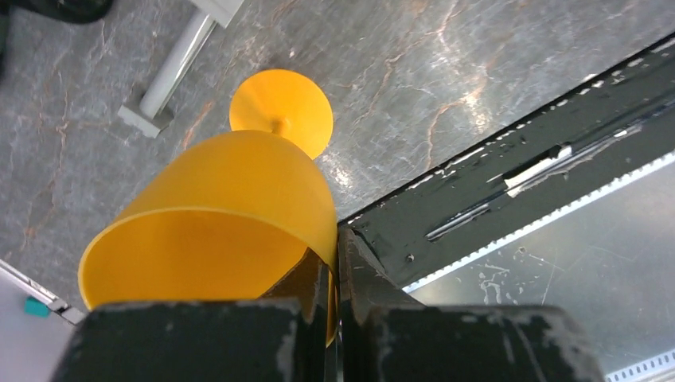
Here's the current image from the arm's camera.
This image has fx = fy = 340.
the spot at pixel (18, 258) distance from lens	0.354 metres
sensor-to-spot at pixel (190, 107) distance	0.294 metres
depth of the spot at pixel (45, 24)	0.257 metres
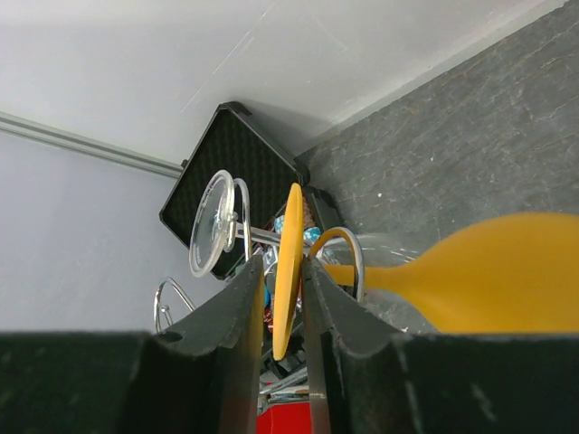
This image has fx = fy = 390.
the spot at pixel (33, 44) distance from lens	0.588 metres
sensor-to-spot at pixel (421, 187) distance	0.538 metres
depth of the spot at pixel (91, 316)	0.809 metres
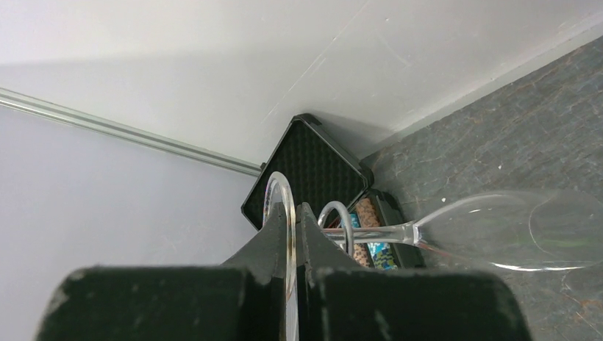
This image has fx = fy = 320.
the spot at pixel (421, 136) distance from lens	0.593 metres
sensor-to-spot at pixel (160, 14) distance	0.465 metres
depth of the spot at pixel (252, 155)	0.881 metres
